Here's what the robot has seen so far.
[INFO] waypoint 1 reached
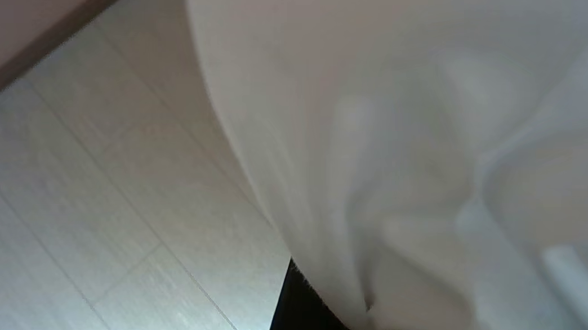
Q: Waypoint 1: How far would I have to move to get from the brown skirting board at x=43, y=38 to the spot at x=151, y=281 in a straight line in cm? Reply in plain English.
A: The brown skirting board at x=43, y=38 and the spot at x=151, y=281 sit about 64.7 centimeters from each other.
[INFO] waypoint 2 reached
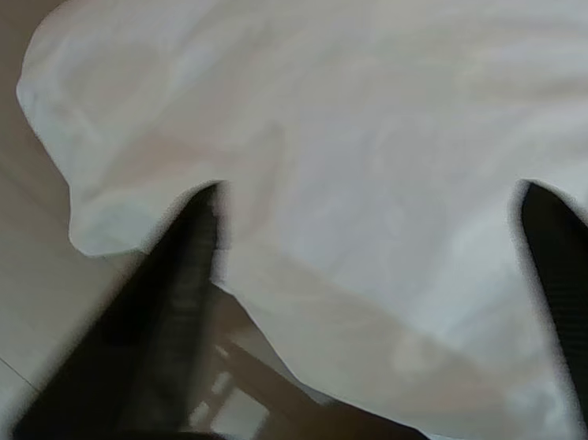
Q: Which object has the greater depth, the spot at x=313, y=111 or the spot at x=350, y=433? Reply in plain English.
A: Between the spot at x=350, y=433 and the spot at x=313, y=111, the one that lies farther from the camera is the spot at x=350, y=433.
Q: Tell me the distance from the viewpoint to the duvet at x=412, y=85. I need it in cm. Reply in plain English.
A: In camera coordinates, the duvet at x=412, y=85 has a depth of 35.1 centimeters.
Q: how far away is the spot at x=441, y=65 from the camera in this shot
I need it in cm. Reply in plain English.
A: The distance from the camera to the spot at x=441, y=65 is 35.6 centimeters.
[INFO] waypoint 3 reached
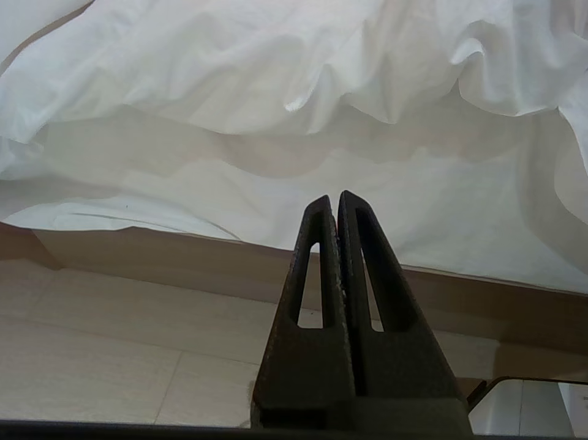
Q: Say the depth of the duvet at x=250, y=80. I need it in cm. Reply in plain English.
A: Relative to the camera, the duvet at x=250, y=80 sits at a depth of 33.8 centimeters.
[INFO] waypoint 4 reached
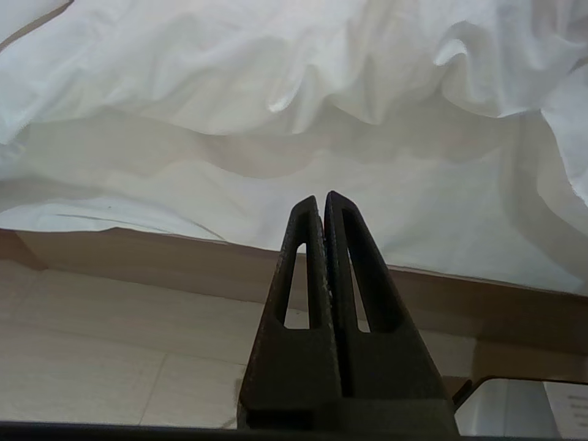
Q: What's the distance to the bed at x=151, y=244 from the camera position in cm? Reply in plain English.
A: The bed at x=151, y=244 lies at roughly 64.4 centimeters from the camera.
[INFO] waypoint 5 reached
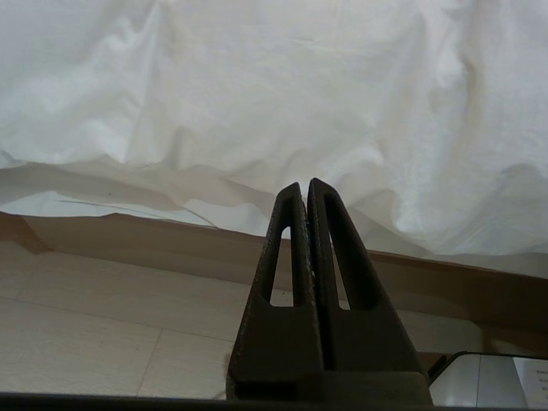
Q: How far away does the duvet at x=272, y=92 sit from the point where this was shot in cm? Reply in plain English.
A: The distance from the camera to the duvet at x=272, y=92 is 33.5 centimeters.
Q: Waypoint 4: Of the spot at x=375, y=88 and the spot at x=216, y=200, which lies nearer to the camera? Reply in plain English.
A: Looking at the spot at x=375, y=88 and the spot at x=216, y=200, what sits nearer the lens is the spot at x=375, y=88.
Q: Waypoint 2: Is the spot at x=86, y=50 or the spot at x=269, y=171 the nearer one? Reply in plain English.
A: Comparing how far the spot at x=86, y=50 and the spot at x=269, y=171 are from the camera, the nearer is the spot at x=269, y=171.
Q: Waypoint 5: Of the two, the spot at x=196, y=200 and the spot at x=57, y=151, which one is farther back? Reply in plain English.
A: Ranking the spot at x=196, y=200 and the spot at x=57, y=151 by depth, the farther comes out as the spot at x=196, y=200.
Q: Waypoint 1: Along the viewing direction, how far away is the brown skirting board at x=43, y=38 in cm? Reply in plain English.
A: Relative to the camera, the brown skirting board at x=43, y=38 sits at a depth of 94.3 centimeters.
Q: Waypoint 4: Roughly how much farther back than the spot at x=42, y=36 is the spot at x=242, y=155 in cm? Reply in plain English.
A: Relative to the spot at x=42, y=36, the spot at x=242, y=155 is further back by 9.6 centimeters.
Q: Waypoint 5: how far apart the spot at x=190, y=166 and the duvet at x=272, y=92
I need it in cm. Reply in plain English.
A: The estimated distance from the duvet at x=272, y=92 to the spot at x=190, y=166 is 11.8 centimeters.
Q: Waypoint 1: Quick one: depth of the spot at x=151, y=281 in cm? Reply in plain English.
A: From the look of it, the spot at x=151, y=281 is 85.1 centimeters from the camera.
